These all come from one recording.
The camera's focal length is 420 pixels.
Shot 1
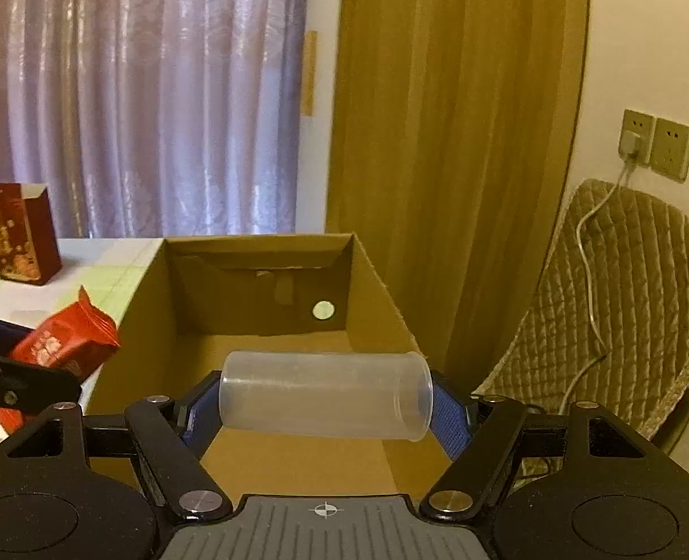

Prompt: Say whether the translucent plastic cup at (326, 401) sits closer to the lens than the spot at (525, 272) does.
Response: yes

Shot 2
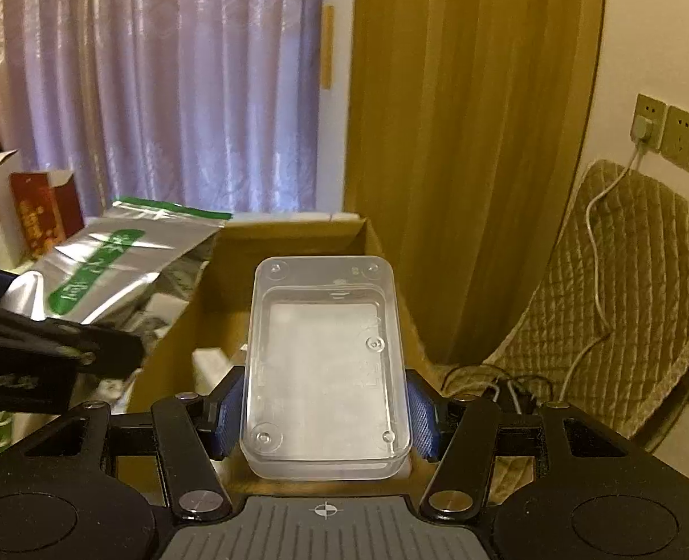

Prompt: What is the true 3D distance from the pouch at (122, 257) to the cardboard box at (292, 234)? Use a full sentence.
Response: Between the pouch at (122, 257) and the cardboard box at (292, 234), the distance is 12.6 in.

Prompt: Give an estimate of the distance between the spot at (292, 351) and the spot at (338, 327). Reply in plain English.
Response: Straight-line distance, the spot at (292, 351) to the spot at (338, 327): 0.7 in.

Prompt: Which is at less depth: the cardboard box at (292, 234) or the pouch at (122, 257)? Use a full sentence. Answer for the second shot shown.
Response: Comparing the cardboard box at (292, 234) with the pouch at (122, 257), the nearer to the camera is the pouch.

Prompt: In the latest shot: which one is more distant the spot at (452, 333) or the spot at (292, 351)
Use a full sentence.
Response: From the camera's viewpoint, the farther of the spot at (452, 333) and the spot at (292, 351) is the spot at (452, 333).

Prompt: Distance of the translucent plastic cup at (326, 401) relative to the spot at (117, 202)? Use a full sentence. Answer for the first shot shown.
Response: The vector from the spot at (117, 202) to the translucent plastic cup at (326, 401) has a length of 64.9 in.

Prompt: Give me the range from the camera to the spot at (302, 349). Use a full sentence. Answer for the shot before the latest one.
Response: The distance between the lens and the spot at (302, 349) is 19.3 in.

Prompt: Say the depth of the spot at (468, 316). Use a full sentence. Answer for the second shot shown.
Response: The camera sees the spot at (468, 316) at a depth of 39.6 in.

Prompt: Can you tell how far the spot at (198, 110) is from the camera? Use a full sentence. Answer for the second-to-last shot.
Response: The spot at (198, 110) is at a depth of 54.8 in.

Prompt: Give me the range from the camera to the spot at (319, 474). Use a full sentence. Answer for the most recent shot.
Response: The camera is separated from the spot at (319, 474) by 4.4 in.

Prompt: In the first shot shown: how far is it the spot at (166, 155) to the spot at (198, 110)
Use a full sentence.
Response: Measured in 3D, the distance from the spot at (166, 155) to the spot at (198, 110) is 8.5 in.

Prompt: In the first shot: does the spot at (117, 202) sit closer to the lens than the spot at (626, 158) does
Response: no

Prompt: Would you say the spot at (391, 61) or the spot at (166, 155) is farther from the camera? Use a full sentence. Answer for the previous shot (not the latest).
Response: Of the spot at (391, 61) and the spot at (166, 155), the more distant from the viewpoint is the spot at (166, 155).

